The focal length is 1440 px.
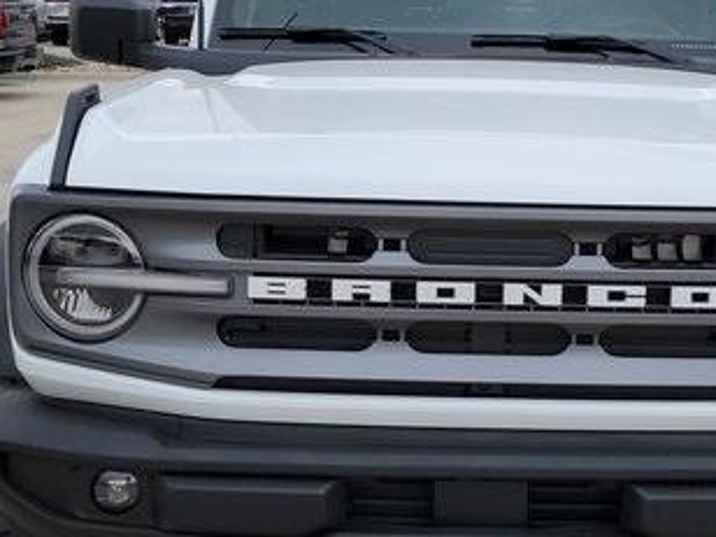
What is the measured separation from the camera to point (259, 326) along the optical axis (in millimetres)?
2603

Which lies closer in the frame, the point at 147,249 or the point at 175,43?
the point at 147,249

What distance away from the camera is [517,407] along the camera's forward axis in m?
2.48

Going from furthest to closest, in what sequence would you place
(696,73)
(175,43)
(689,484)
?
1. (175,43)
2. (696,73)
3. (689,484)

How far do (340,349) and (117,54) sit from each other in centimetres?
169

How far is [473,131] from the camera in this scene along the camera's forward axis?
269 cm

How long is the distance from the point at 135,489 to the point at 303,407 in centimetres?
32

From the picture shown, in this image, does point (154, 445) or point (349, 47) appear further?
point (349, 47)

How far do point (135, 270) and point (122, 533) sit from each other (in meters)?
0.46

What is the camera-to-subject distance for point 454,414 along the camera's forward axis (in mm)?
2484

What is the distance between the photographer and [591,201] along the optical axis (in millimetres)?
2471

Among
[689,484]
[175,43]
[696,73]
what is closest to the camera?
[689,484]

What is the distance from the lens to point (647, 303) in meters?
2.50

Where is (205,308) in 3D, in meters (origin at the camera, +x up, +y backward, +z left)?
(-0.07, -2.56, 0.27)

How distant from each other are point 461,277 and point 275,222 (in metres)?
0.34

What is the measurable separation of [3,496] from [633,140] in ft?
4.33

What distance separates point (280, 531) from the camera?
2.48 m

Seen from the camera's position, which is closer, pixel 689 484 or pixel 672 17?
pixel 689 484

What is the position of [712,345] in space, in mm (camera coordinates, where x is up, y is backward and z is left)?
(-138, -2543, -637)

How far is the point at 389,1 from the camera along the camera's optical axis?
4010 millimetres

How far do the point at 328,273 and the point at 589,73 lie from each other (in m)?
1.23

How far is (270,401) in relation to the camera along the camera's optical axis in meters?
2.52

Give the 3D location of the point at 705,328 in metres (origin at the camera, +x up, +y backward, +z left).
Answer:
(-0.11, -2.52, -0.62)
